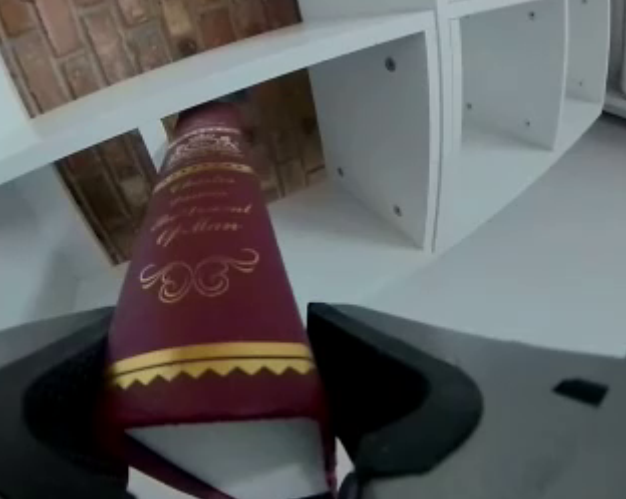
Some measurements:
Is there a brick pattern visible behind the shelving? Yes, brown brickwork shows through the back of the shelves.
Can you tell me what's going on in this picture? A gripper with dark fingers is holding a maroon book with gold decoration in front of white cubby shelving backed by a brick pattern.
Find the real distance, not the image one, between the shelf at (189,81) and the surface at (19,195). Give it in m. 0.341
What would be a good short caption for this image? Gripper holding a maroon book by white shelves
